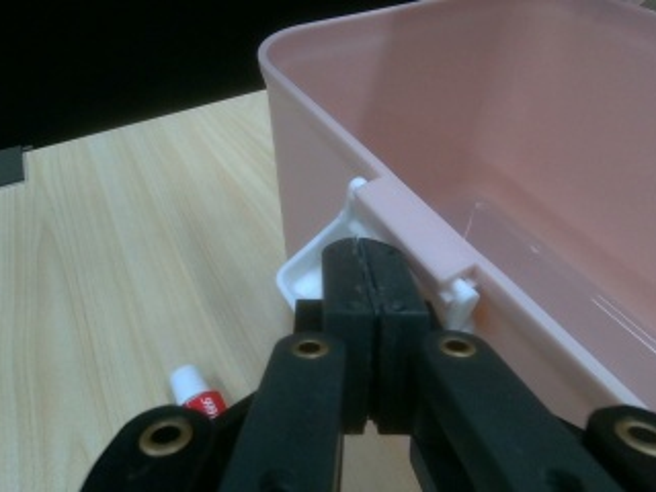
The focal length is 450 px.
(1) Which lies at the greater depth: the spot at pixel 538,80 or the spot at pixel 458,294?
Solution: The farther one is the spot at pixel 538,80.
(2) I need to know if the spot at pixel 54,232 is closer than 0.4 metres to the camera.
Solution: Yep.
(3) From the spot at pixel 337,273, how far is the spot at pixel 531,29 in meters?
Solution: About 0.204 metres apart.
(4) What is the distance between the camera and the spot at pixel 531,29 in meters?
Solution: I'd estimate 0.222 metres.
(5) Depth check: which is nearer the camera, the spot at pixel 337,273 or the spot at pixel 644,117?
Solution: The spot at pixel 337,273 is closer.
